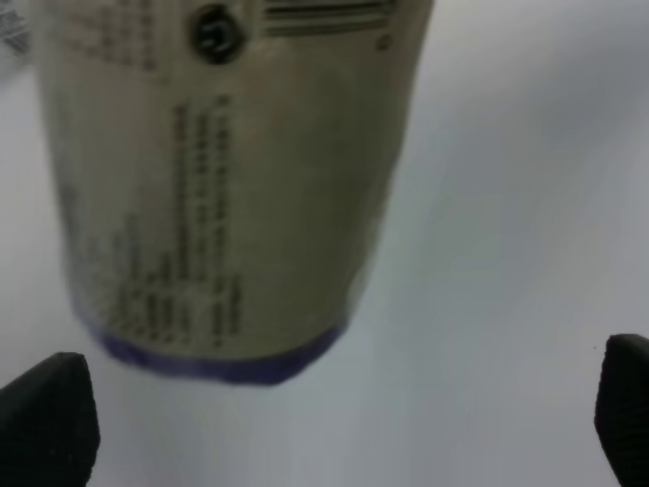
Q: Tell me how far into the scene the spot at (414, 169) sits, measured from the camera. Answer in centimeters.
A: 36.5
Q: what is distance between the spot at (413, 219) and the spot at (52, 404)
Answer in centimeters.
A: 27.6
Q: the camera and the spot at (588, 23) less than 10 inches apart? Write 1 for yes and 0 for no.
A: 0
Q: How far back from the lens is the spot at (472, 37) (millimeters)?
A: 373
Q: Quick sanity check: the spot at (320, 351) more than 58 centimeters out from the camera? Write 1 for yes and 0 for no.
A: 0
